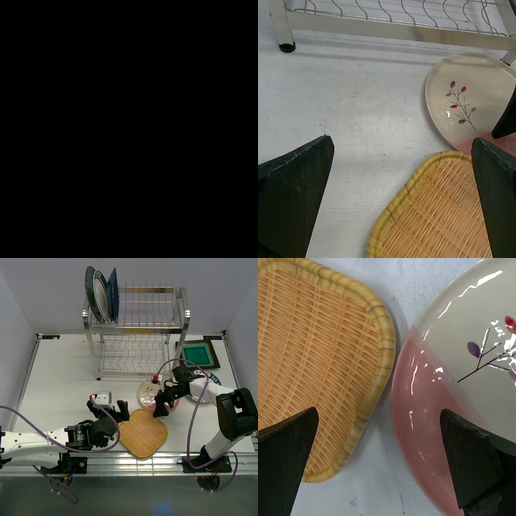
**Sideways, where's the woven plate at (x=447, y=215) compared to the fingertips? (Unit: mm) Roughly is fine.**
About 52 millimetres to the right.

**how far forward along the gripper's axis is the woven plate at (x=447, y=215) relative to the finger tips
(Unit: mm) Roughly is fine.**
21 millimetres forward.

